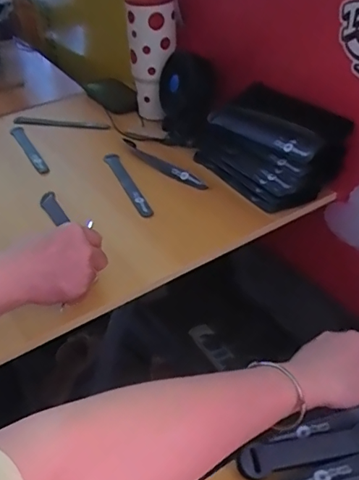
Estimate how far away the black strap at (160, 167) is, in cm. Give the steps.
Opposite edges: (124, 142), (208, 187)
Physical size ≈ 15.5 cm
Size in pixels = √((208 - 124)² + (187 - 142)²) = 95 px
Focal length ≈ 490 px
Distance = focal length · physical size / size in pixels = 490 · 15.5 / 95 = 79.9 cm
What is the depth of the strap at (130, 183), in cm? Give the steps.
Opposite edges: (108, 154), (150, 217)
Physical size ≈ 11.4 cm
Size in pixels = √((150 - 108)² + (217 - 154)²) = 76 px
Distance = focal length · physical size / size in pixels = 490 · 11.4 / 76 = 73.5 cm
